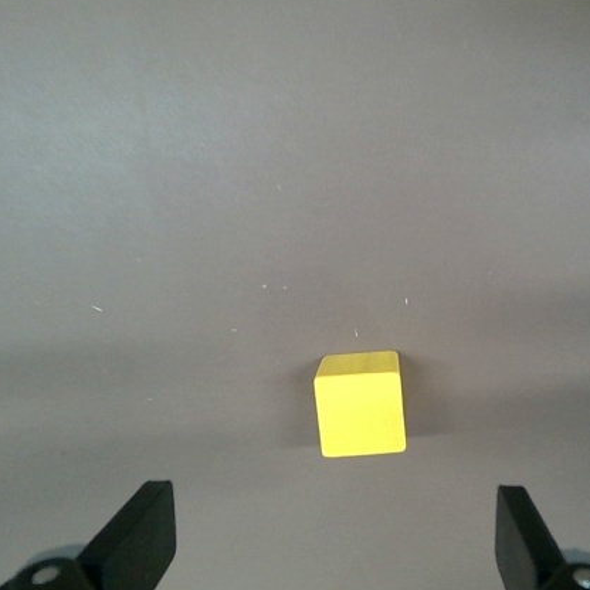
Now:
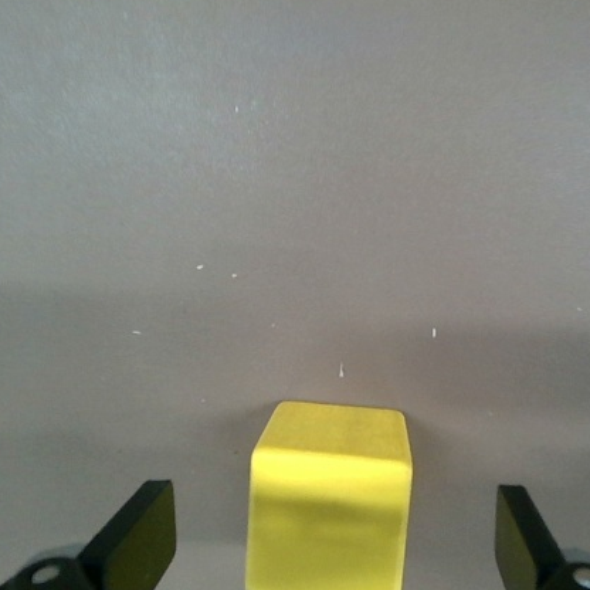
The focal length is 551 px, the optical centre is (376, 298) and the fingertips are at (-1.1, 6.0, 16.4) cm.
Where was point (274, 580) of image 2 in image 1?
[336, 446]
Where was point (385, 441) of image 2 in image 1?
[384, 365]
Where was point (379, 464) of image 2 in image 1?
[381, 375]
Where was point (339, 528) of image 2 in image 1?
[367, 414]
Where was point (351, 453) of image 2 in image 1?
[365, 372]
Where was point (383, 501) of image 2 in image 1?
[387, 395]
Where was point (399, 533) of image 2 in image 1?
[399, 411]
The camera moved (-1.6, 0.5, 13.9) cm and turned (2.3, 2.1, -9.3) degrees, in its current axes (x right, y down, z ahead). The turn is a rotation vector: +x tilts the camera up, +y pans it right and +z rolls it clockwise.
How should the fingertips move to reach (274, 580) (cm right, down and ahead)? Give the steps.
Same point in image 1: (336, 446)
Lens distortion: small
Corrected for the turn = (336, 446) rotated by (-2.3, -2.1, 9.3) degrees = (290, 460)
Disparity in y = 460 - 580 = -120 px
Pixels from centre = 460 - 298 = 162 px
Depth = (focal length * move down - pixels from centre * move ahead) / disparity = (551 * 0.5 - 162 * 13.9) / (-120) = (275.5 - 2251.8) / (-120) = -1976.3 / (-120) = 16.5 cm
Right of the camera = (x - centre x) * depth / focal length = (274 - 376) * 16.5 / 551 = -3.1 cm
Down from the camera = (y - centre y) * depth / focal length = (580 - 298) * 16.5 / 551 = 8.4 cm
From the fingertips = (right, down, depth) - fingertips = (-3.1, 8.4, 16.5) - (-1.1, 6.0, 16.4) = (-2.0, 2.4, 0.1) cm
Would the fingertips close on that exact spot? no
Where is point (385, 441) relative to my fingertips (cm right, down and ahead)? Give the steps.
Same point in image 1: (384, 365)
Lens distortion: small
Corrected for the turn = (384, 365) rotated by (-2.3, -2.1, 9.3) degrees = (351, 386)
Disparity in y = 386 - 441 = -55 px
Pixels from centre = 386 - 298 = 88 px
Depth = (focal length * move down - pixels from centre * move ahead) / disparity = (551 * 0.5 - 88 * 13.9) / (-55) = (275.5 - 1223.2) / (-55) = -947.7 / (-55) = 17.2 cm
Right of the camera = (x - centre x) * depth / focal length = (385 - 376) * 17.2 / 551 = 0.3 cm
Down from the camera = (y - centre y) * depth / focal length = (441 - 298) * 17.2 / 551 = 4.5 cm
From the fingertips = (right, down, depth) - fingertips = (0.3, 4.5, 17.2) - (-1.1, 6.0, 16.4) = (1.4, -1.5, 0.8) cm
Would the fingertips close on that exact spot? maybe
